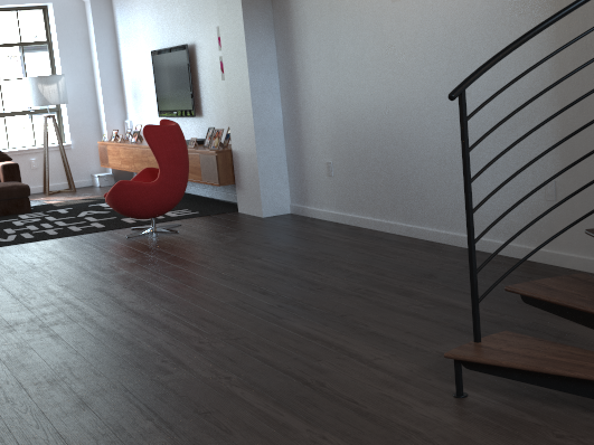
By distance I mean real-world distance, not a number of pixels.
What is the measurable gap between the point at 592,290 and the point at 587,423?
1.99ft

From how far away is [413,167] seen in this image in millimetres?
7411

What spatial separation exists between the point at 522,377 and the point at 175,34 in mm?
8754

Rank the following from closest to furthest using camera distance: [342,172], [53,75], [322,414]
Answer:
[322,414] < [342,172] < [53,75]

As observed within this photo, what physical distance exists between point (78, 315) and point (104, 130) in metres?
8.36

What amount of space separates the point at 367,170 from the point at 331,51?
1.07 metres

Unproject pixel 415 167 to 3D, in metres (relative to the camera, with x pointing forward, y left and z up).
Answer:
(7.38, -0.88, 0.41)

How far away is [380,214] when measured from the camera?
795cm

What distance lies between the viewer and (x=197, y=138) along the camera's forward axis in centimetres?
1151

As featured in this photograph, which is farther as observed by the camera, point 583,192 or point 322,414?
point 583,192

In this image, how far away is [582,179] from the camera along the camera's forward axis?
578 centimetres

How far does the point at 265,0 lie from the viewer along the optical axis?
916cm

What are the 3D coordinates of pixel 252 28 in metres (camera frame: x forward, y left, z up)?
(9.13, 0.41, 1.77)

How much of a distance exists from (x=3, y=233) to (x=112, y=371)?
566cm

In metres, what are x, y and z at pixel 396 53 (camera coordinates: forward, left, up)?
(7.39, -0.74, 1.25)

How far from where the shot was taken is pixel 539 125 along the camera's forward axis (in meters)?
4.02

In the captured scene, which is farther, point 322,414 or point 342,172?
point 342,172

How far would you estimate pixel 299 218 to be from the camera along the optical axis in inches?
357

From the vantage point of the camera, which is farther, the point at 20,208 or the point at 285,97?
the point at 20,208

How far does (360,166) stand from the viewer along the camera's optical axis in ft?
26.7

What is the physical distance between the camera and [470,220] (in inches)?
153

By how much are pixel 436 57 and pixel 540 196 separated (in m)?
1.37

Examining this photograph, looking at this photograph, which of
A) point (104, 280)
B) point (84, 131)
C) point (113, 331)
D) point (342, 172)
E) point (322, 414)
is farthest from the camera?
point (84, 131)
